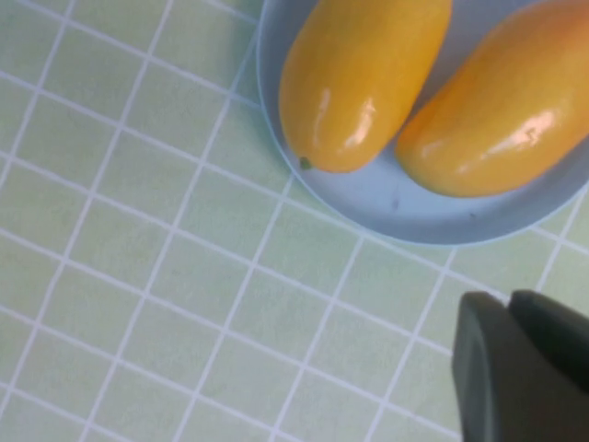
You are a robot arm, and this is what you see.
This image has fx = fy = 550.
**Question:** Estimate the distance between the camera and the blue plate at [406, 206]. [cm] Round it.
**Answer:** 31

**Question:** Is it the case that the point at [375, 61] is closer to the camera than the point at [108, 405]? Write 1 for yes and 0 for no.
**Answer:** 1

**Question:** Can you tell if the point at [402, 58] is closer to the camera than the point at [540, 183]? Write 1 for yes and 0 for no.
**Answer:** 1

